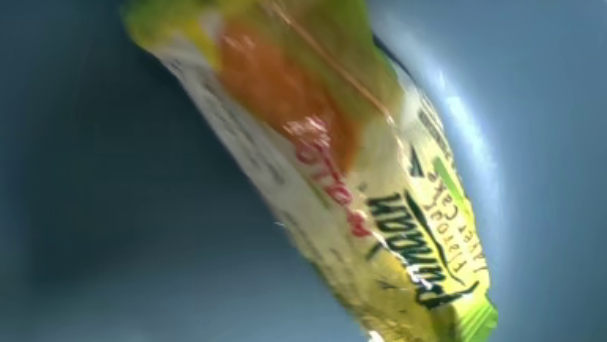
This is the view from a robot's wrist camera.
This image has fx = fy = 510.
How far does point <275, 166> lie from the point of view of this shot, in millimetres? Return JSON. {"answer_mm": 122}
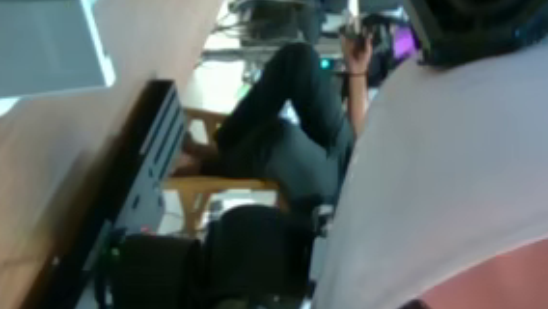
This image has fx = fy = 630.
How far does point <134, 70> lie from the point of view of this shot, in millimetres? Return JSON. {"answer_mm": 556}
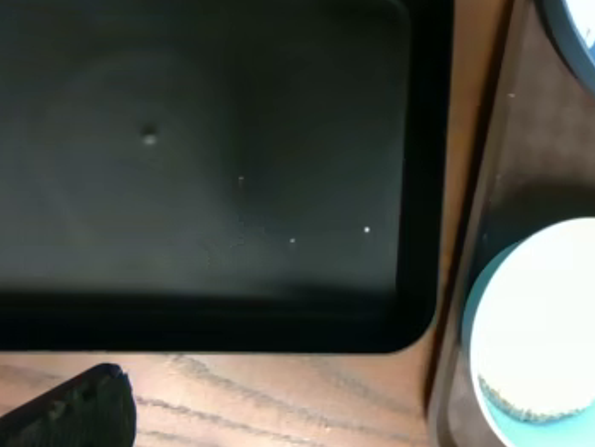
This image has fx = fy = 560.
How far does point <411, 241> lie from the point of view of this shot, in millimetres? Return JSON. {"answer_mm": 272}
